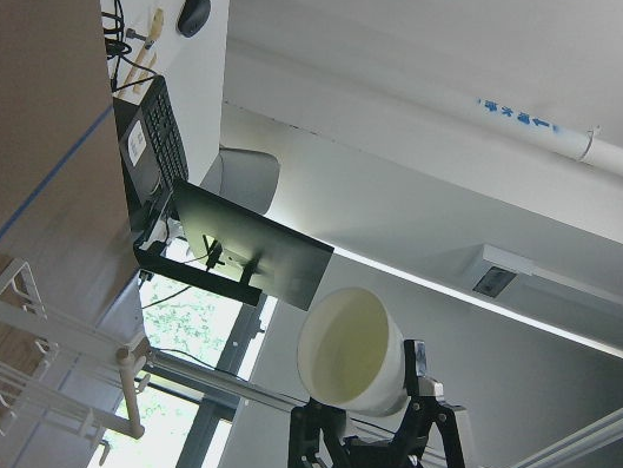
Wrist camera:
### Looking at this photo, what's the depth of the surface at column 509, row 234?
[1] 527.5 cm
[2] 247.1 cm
2

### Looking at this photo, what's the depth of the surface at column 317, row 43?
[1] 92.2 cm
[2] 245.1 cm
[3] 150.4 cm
2

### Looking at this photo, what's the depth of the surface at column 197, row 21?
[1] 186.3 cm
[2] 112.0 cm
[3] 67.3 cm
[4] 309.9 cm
2

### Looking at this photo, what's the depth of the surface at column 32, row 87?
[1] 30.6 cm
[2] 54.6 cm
2

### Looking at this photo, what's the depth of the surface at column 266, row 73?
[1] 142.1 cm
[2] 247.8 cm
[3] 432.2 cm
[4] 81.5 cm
2

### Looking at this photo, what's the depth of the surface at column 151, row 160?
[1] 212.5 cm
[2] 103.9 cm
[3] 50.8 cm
2

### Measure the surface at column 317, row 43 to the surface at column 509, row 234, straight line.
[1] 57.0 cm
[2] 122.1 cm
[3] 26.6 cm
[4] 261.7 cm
2

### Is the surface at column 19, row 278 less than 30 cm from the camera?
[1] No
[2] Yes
1

